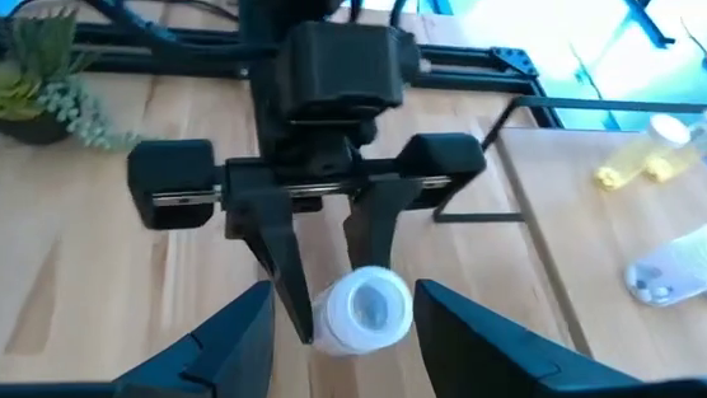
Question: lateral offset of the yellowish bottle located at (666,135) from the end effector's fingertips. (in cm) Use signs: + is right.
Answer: 23.8

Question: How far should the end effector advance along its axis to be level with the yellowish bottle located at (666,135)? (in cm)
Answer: 19.5

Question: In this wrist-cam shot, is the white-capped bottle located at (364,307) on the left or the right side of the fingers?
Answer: right

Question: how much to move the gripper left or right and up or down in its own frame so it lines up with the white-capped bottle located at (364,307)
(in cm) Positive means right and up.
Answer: 1.0, -3.3

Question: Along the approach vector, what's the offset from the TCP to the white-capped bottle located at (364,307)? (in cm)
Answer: 4.8

